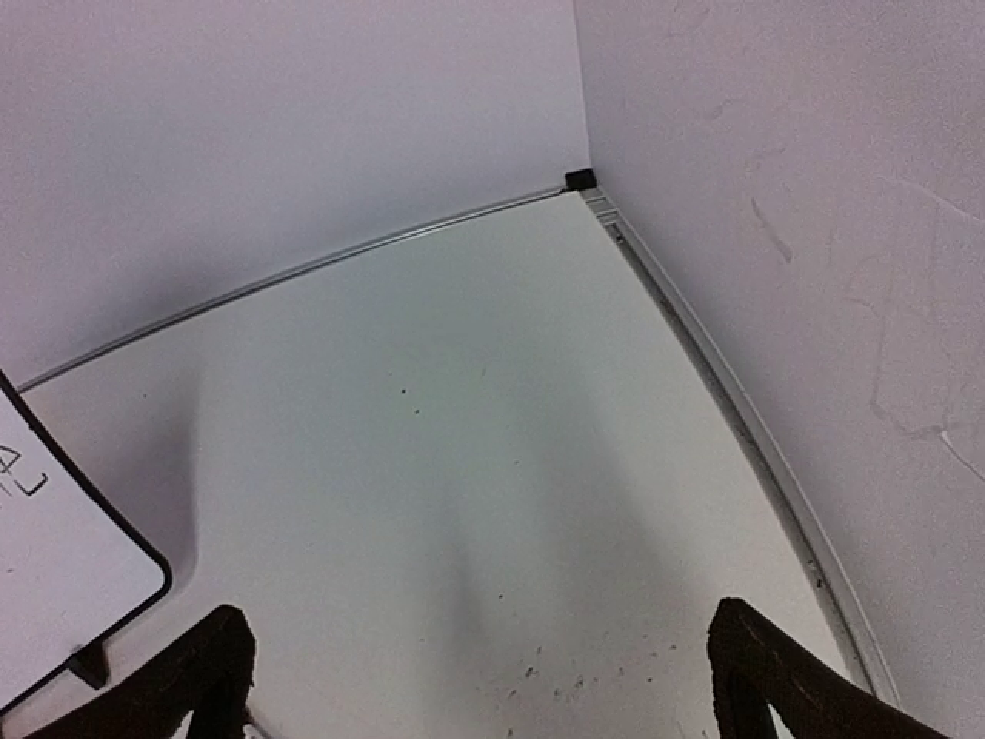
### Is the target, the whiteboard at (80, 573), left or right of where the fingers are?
left

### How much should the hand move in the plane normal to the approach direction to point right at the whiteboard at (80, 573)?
24.7 cm to the left, then 13.2 cm down

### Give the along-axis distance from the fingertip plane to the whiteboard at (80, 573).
10.3 cm

